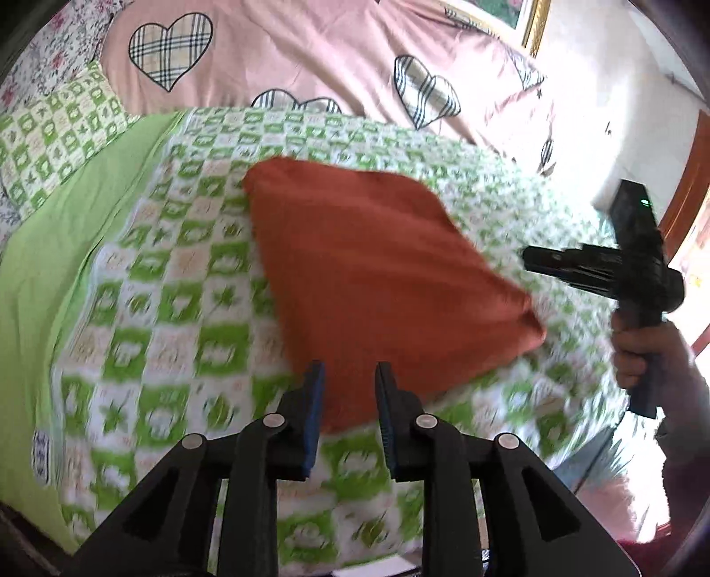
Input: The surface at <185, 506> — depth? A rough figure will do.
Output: The surface at <185, 506> sits about 4 centimeters away.
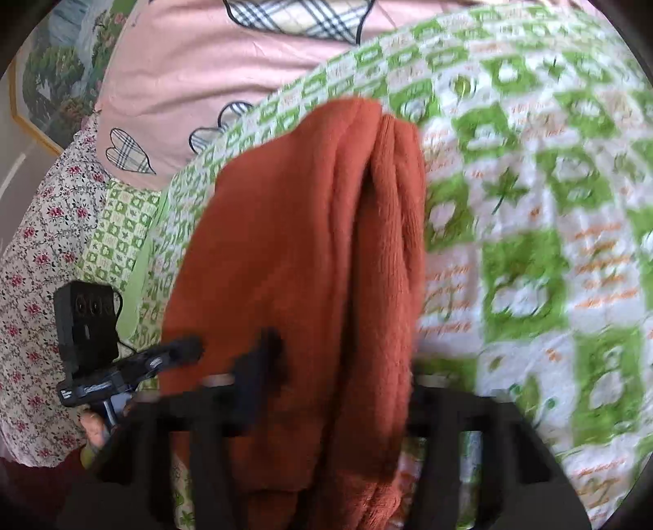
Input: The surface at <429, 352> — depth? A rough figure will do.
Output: The surface at <429, 352> sits about 10 centimeters away.
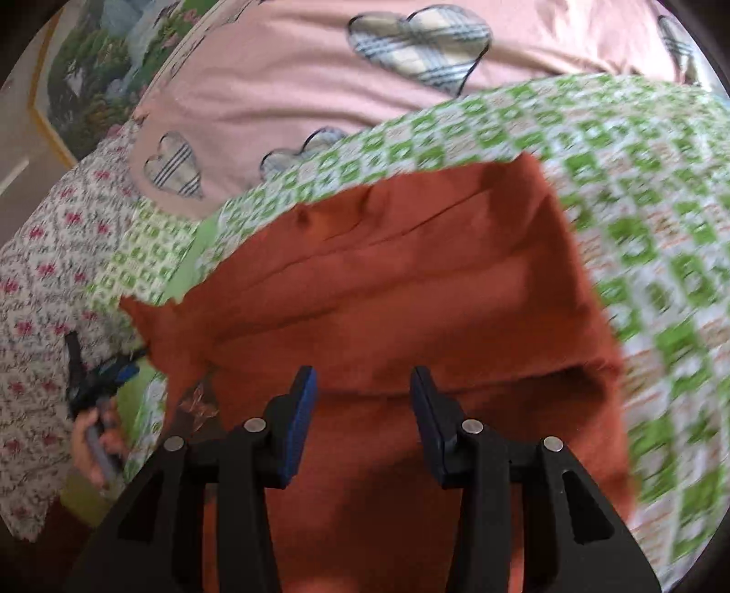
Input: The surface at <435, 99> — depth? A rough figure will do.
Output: The surface at <435, 99> sits about 35 centimeters away.
